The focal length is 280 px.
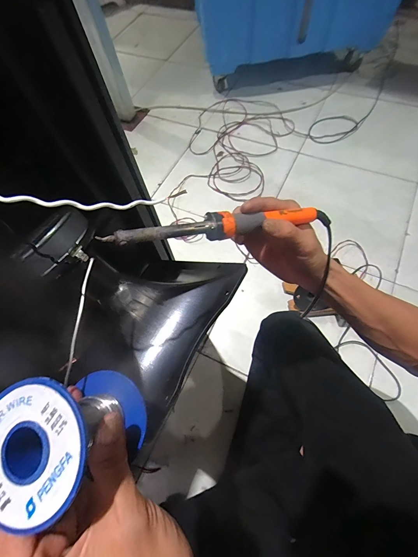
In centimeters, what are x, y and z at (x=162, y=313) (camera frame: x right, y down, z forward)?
(-4.6, 3.5, 27.7)

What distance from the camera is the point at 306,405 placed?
0.486 m

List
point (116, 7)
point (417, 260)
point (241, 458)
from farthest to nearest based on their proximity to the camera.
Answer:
point (116, 7), point (417, 260), point (241, 458)

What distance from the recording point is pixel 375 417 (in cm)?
45.6

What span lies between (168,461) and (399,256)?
0.809m

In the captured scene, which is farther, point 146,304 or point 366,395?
point 366,395

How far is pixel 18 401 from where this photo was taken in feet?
0.455

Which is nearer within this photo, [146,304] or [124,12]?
[146,304]

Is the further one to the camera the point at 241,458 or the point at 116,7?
the point at 116,7

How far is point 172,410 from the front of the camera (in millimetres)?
651

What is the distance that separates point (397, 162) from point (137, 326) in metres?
1.093

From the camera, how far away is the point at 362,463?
1.393 feet

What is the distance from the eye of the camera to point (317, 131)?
1.017 metres

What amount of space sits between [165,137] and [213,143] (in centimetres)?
18.2

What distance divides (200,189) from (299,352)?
0.646 meters

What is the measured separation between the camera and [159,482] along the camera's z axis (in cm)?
58.9

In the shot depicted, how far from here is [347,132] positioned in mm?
1019

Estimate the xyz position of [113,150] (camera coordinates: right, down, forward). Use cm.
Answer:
(-8.5, -11.4, 24.5)

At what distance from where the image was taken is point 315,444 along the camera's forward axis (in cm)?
45.5

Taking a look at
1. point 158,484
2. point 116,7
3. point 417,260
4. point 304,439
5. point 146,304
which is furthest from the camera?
point 116,7

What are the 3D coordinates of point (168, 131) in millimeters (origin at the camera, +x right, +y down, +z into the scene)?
(-156, -568, 1064)

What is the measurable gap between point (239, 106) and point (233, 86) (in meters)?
0.145

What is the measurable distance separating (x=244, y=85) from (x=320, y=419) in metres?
1.271
